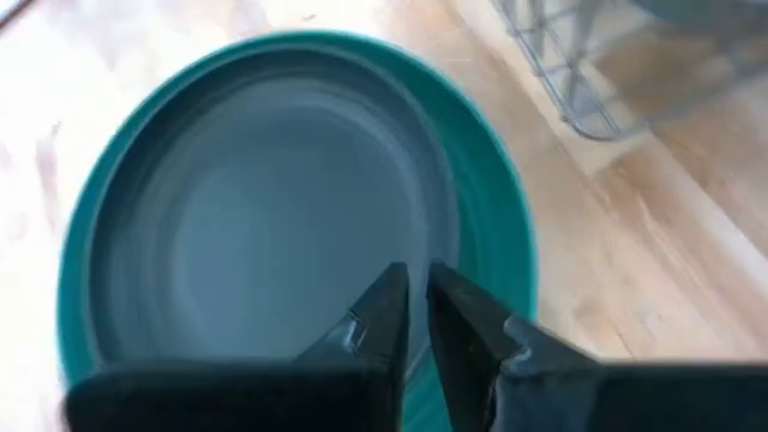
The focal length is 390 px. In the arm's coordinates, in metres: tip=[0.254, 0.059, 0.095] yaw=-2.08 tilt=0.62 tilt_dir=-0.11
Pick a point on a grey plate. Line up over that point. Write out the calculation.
Grey plate: at (281, 191)
Spot straight below the gripper: (455, 292)
Error right in the image ≈ -0.086 m
Error up in the image ≈ 0.052 m
Image right, in the arm's axes = (cos(yaw), sin(yaw)) = (cos(-2.08), sin(-2.08)) = (-0.487, -0.873)
Image up, in the arm's axes = (-sin(yaw), cos(yaw)) = (0.873, -0.487)
Move = error right × image right + error up × image up = -0.086 × (-0.487, -0.873) + 0.052 × (0.873, -0.487) = (0.087, 0.050) m
Goal = tip + move = (0.254, 0.059) + (0.087, 0.050) = (0.341, 0.109) m
Length of the move = √(0.087² + 0.050²) = 0.100 m
Already lined up (within 0.02 m)? 0.100 ≥ 0.02, so no
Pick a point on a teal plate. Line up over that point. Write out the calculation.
Teal plate: at (497, 253)
Spot straight below the gripper: (455, 292)
Error right in the image ≈ 0.022 m
Error up in the image ≈ 0.018 m
Image right, in the arm's axes = (cos(yaw), sin(yaw)) = (cos(-2.08), sin(-2.08)) = (-0.487, -0.873)
Image up, in the arm's axes = (-sin(yaw), cos(yaw)) = (0.873, -0.487)
Move = error right × image right + error up × image up = 0.022 × (-0.487, -0.873) + 0.018 × (0.873, -0.487) = (0.005, -0.028) m
Goal = tip + move = (0.254, 0.059) + (0.005, -0.028) = (0.259, 0.031) m
Length of the move = √(0.005² + (-0.028)²) = 0.028 m
Already lined up (within 0.02 m)? 0.028 ≥ 0.02, so no
